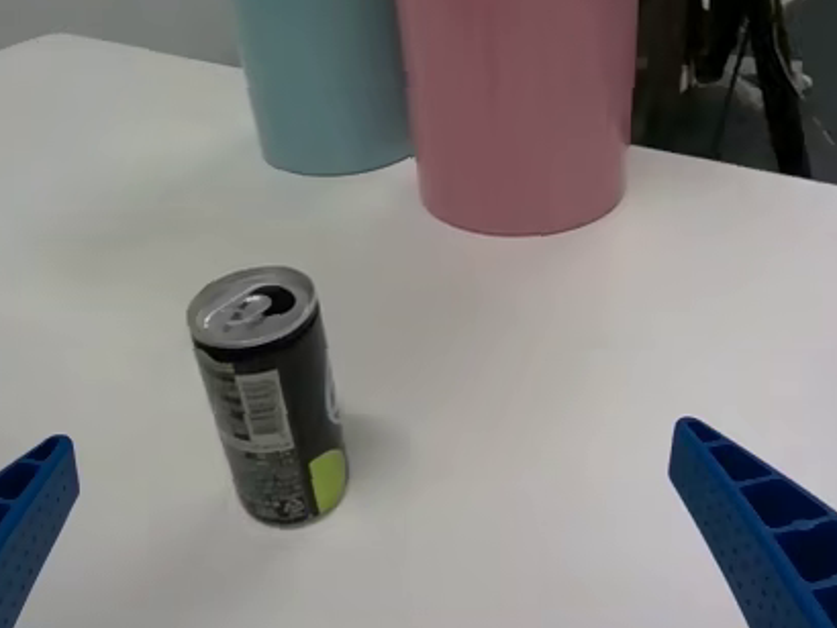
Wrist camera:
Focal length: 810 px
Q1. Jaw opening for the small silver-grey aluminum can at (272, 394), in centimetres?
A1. I'd estimate 5.0 cm.

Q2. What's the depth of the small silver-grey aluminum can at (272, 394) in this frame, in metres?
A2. 0.311 m.

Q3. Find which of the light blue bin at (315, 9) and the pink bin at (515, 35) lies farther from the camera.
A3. The light blue bin.

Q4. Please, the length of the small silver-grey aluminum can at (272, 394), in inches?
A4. That's around 4.5 in.

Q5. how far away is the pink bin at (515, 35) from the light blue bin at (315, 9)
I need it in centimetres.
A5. Somewhere around 16.9 cm.

